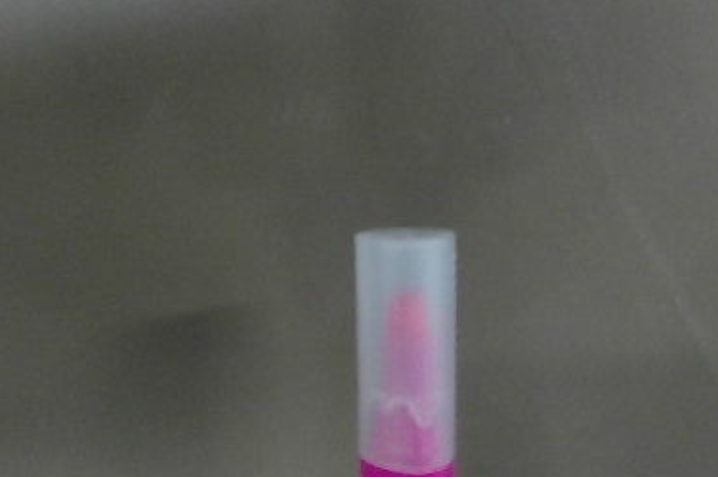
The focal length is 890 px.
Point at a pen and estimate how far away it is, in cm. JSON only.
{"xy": [403, 266], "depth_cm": 13.5}
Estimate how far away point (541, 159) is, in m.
0.178
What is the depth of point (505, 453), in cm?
18.8
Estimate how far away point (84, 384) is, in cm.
18.6
